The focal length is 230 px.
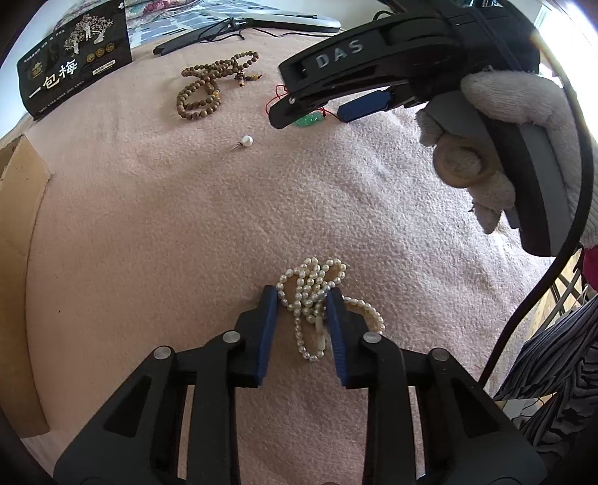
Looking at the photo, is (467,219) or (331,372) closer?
(331,372)

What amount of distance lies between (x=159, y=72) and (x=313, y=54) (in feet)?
0.94

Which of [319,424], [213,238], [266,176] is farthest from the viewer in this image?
[266,176]

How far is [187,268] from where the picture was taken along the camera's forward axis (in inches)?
4.60

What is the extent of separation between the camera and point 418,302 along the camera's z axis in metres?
0.13

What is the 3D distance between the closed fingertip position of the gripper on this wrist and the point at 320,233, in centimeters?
3.9

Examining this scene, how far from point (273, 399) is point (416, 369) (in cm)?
7.3

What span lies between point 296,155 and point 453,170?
110 millimetres

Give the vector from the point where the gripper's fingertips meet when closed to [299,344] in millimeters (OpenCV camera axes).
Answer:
(0, 21, -23)

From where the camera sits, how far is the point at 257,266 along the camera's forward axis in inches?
4.90

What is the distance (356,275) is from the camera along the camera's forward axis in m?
0.13

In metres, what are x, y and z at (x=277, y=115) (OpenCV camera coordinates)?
(-0.015, -0.083, 0.144)

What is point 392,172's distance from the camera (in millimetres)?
178

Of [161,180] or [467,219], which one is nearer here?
[161,180]

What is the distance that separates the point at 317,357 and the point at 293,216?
83 mm

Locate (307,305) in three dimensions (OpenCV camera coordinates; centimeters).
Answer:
(0.4, 3.6, 11.4)

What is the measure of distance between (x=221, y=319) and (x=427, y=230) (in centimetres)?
15.2

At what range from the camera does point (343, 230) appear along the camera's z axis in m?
0.14

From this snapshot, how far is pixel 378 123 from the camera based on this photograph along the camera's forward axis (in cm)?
20.8

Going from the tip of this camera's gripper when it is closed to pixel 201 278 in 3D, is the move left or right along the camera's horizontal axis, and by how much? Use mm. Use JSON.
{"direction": "left", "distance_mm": 53}

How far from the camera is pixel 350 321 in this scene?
8.9 cm

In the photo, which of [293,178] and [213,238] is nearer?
[213,238]

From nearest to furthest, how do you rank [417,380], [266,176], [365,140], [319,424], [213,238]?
[417,380] → [319,424] → [213,238] → [266,176] → [365,140]

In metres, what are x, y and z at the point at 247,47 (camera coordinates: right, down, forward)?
(-0.083, -0.299, 0.270)

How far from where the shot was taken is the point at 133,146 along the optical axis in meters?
0.15

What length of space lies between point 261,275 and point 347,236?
58 millimetres

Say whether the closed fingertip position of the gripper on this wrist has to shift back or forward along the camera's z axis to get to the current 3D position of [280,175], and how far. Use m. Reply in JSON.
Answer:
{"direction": "forward", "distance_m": 0.024}
